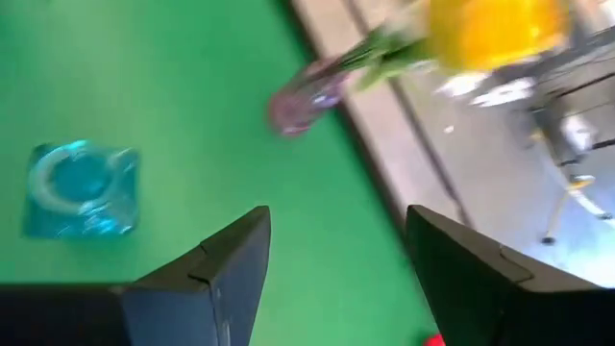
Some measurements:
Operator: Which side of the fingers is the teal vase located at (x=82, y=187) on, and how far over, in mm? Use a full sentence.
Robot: The side offset from the fingertips to the teal vase located at (x=82, y=187) works out to 161 mm left.
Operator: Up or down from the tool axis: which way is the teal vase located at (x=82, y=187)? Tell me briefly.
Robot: It's down.
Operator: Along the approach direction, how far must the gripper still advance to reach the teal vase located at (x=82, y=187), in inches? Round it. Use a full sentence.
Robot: Ignoring sideways offset, the teal vase located at (x=82, y=187) is ahead of the fingertips along the gripper's axis by 4 in.
